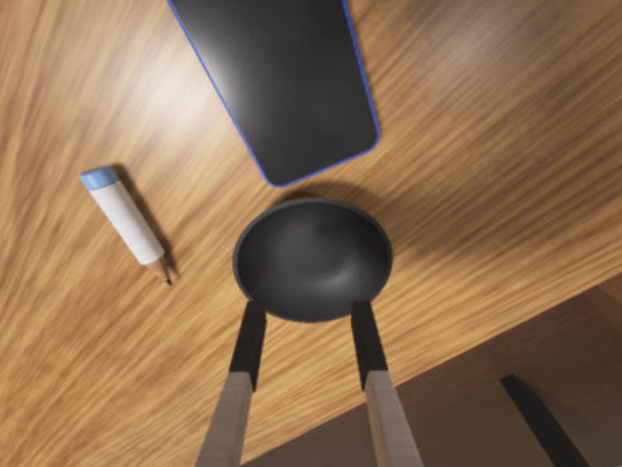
Operator: nearer the camera? the phone at column 285, row 76 or the bowl at column 312, row 259
Return JSON.
Robot: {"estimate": "phone"}
Operator: is point column 541, row 300 behind point column 540, row 18 depth-wise
Return JSON.
Robot: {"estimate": true}
Operator: What's the distance from my viewpoint to point column 505, row 129, in centimetres? Roughly is fine. Return JSON.
Robot: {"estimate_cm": 15}
Operator: Could you tell me how far apart the bowl at column 312, row 259 and the marker at column 126, row 219 really are, in centimetres? Roughly is fine. Return JSON.
Robot: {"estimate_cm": 12}
